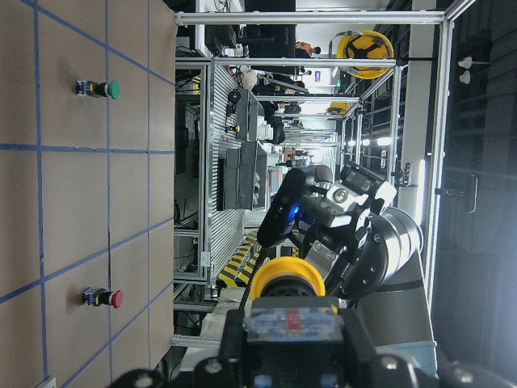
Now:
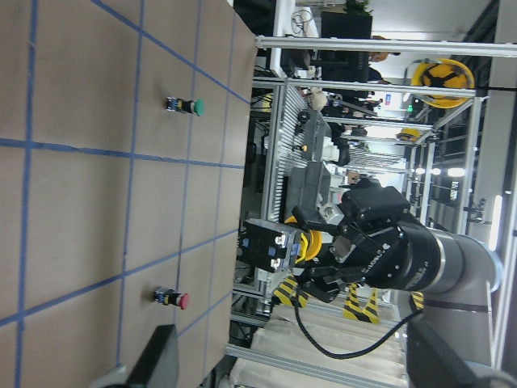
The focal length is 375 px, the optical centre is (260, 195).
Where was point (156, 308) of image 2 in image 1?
[86, 310]
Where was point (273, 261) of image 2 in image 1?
moved
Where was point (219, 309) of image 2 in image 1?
[160, 301]
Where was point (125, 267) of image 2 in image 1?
[44, 272]
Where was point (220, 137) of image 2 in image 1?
[143, 121]
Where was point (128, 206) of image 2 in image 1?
[40, 205]
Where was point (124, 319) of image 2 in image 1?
[50, 327]
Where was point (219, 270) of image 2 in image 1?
[156, 261]
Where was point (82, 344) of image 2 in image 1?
[1, 362]
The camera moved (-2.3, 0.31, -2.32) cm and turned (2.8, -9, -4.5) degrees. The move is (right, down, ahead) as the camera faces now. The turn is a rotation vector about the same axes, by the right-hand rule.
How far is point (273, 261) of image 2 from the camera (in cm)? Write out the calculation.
Same point in image 1: it moved, so can't triangulate
Depth by eye ≈ 36.9 cm
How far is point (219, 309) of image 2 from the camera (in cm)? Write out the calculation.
Same point in image 1: (160, 301)
Lens distortion: small
With the camera's turn undone = (160, 301) rotated by (-2.8, 9, 4.5) degrees = (212, 312)
Parallax in x = 212 − 219 = -7 px, too small to triangulate
Depth by eye ≈ 136.5 cm
